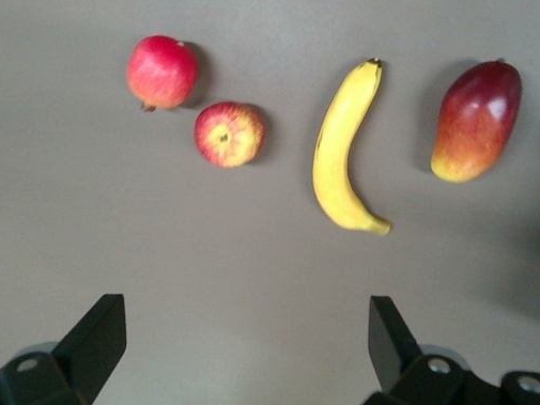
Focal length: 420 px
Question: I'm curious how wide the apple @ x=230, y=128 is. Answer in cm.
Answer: 7.5 cm

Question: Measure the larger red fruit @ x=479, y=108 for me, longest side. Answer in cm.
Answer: 11.4 cm

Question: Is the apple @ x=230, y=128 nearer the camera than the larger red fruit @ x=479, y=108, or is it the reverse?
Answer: the larger red fruit

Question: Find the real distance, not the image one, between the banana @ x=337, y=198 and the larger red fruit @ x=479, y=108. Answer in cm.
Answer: 16.6 cm

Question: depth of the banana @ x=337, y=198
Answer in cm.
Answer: 45.2 cm

